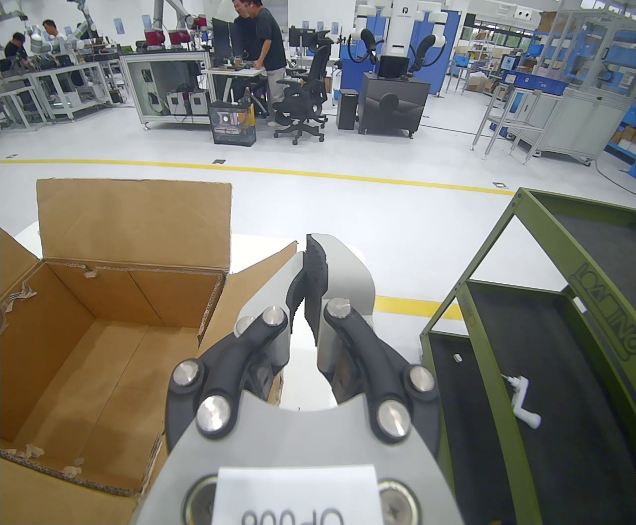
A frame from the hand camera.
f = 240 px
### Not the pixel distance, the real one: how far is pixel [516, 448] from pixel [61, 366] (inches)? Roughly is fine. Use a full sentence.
Going straight from pixel [516, 448] to pixel [61, 366] covers 33 in.

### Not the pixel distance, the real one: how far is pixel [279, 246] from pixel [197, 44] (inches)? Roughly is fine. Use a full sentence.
Going straight from pixel [279, 246] to pixel [197, 44] covers 151 in.

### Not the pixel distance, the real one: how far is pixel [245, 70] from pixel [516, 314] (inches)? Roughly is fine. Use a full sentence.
Going straight from pixel [245, 70] to pixel [516, 314] covers 127 in.

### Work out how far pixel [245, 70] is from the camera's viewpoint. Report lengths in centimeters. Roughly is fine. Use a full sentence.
The camera sees pixel [245, 70] at a depth of 258 cm.

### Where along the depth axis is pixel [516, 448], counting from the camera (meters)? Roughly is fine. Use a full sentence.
In this image, the depth of pixel [516, 448] is roughly 0.42 m.

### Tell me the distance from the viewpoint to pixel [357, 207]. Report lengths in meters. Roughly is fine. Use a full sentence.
The range from the camera to pixel [357, 207] is 1.88 m.

